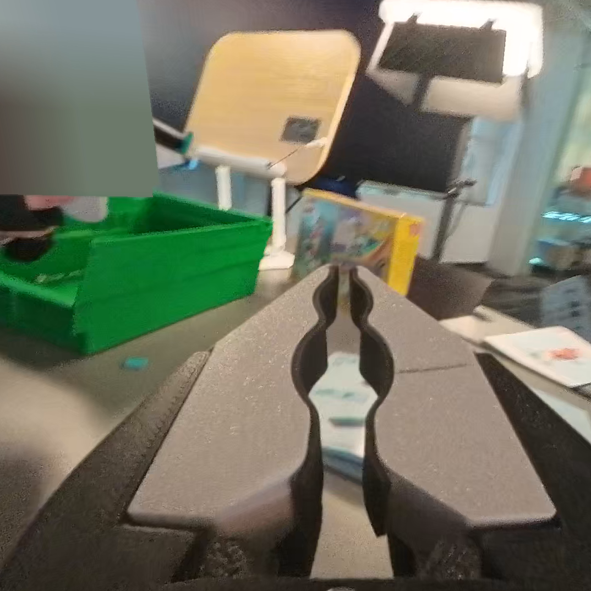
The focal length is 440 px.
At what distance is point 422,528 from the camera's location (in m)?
0.07

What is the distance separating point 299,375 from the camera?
0.09 meters

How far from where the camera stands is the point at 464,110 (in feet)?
2.68

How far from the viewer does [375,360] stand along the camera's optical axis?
3.92 inches

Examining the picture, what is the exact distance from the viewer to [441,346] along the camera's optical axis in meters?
0.10

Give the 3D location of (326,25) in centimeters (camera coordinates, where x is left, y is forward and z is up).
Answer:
(-13.5, 176.4, 104.8)

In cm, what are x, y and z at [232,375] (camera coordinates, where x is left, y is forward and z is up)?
(1.2, 9.2, -1.7)

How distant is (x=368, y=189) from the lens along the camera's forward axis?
397.0 cm

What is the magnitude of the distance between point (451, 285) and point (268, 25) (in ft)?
4.61

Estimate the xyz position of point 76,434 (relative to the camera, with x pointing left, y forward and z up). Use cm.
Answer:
(13.5, 29.6, -8.9)

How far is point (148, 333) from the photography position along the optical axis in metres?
0.45

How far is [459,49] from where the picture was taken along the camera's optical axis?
0.57m

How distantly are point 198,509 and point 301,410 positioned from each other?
24 mm

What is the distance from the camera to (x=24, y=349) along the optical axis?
394 mm
